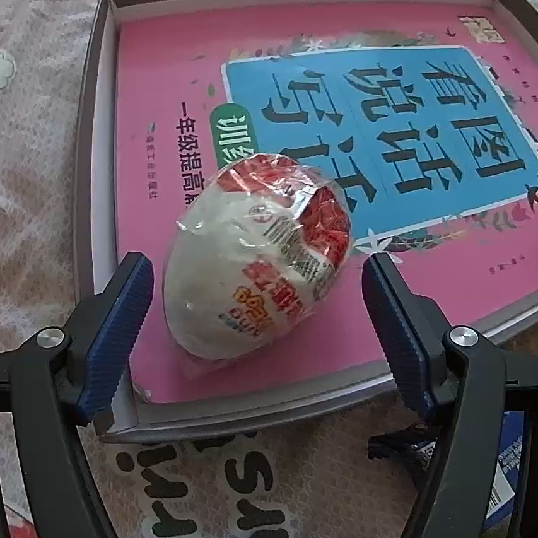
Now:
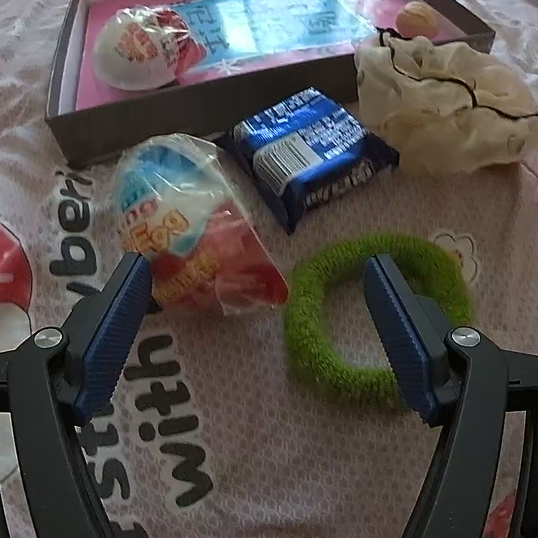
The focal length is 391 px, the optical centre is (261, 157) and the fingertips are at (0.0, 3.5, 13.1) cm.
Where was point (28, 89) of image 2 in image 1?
[26, 227]
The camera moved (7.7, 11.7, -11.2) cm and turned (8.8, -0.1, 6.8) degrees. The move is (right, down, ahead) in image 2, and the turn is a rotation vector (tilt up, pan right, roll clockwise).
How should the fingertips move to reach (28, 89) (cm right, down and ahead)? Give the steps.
Same point in image 1: (26, 227)
Lens distortion: too large to triangulate
Depth by eye ≈ 25.5 cm
Right of the camera ≈ -17.7 cm
Down from the camera ≈ -5.2 cm
From the fingertips = (right, down, depth) - fingertips = (-17.7, -5.2, 25.5) - (0.0, 3.5, 13.1) = (-17.7, -8.7, 12.4) cm
Between the fingers? no
